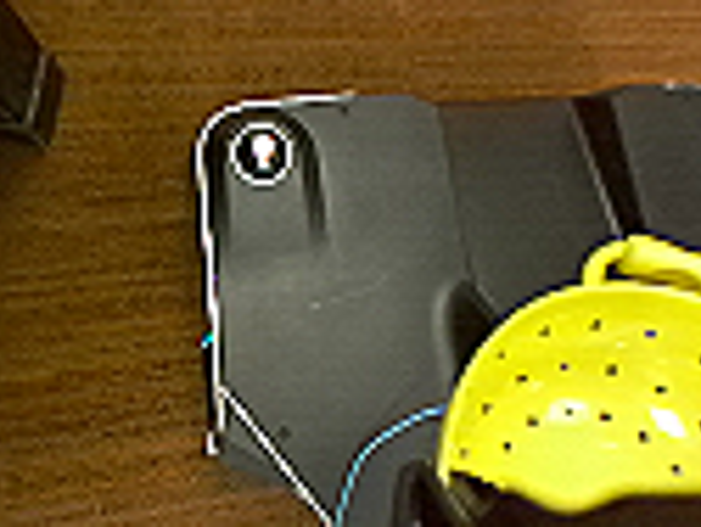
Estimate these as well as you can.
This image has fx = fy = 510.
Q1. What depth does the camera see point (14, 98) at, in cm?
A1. 57.5 cm

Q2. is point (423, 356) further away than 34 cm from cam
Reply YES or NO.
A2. YES

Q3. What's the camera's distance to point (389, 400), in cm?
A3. 42.3 cm

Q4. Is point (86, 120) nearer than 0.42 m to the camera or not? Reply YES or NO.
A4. NO

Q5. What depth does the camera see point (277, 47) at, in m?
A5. 0.749 m

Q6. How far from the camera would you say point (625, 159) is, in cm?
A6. 52.6 cm

